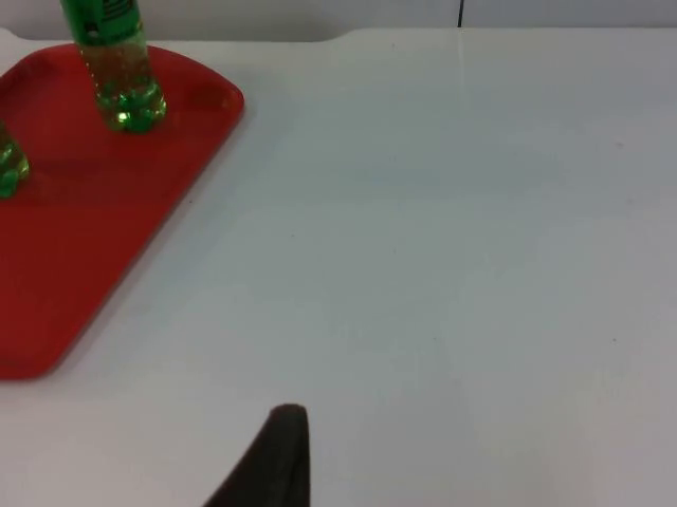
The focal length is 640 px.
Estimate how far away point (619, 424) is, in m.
0.42
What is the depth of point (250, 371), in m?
0.45
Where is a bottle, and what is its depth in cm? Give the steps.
Location: (107, 26)
Edges: (88, 70), (148, 52)
Span in the image = √((148 - 88)² + (70 - 52)²) = 63 px
Real span ≈ 5.4 cm
Distance from the camera = focal length · real span / span in the image = 640 · 5.4 / 63 = 54.9 cm
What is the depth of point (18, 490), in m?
0.40
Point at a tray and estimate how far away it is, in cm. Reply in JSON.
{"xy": [102, 187], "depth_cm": 57.1}
